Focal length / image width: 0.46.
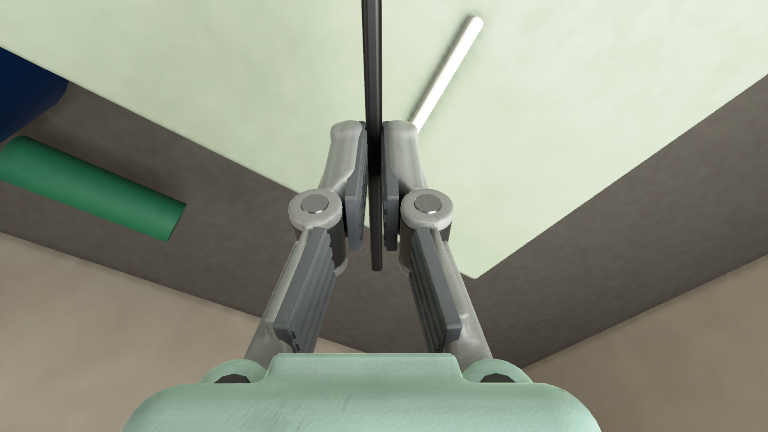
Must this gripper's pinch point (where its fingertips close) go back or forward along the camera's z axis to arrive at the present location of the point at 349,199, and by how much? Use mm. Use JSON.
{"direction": "back", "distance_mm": 29}

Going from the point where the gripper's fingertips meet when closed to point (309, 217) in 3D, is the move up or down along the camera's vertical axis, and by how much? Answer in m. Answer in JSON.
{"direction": "down", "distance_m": 0.017}

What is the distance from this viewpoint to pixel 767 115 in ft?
3.903

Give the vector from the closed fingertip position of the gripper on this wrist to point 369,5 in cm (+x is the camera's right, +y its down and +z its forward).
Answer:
(-0.1, -4.4, -2.9)

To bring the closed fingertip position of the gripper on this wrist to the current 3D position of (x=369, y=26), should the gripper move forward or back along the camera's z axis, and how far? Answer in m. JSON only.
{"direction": "back", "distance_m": 0.025}

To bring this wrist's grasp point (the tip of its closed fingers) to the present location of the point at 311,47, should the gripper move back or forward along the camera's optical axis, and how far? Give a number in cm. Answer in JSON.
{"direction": "forward", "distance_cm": 19.3}

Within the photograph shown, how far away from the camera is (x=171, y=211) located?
1155mm

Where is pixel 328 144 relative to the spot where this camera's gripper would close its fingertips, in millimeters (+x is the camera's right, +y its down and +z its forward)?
(-56, -60, 261)

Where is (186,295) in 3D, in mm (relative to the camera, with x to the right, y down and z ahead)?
(-994, 400, 1853)

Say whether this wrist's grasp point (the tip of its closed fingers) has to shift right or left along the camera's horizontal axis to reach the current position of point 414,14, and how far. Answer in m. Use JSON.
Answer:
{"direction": "right", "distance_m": 0.029}

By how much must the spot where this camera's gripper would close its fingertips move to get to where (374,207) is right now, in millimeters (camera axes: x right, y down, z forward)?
(0, 13, 25)

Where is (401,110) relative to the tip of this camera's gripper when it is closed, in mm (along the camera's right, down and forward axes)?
(21, -89, 234)

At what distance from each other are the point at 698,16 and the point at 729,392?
1.963 meters

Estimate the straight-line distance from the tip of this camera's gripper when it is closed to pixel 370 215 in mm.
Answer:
34

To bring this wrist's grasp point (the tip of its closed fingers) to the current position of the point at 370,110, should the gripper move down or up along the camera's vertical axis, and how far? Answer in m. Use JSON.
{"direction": "up", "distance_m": 0.020}

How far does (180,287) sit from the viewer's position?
182.5cm

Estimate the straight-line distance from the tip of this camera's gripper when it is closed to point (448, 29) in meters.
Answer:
0.240

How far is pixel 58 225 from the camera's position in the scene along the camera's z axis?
5.025ft

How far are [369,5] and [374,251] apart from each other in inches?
4.24
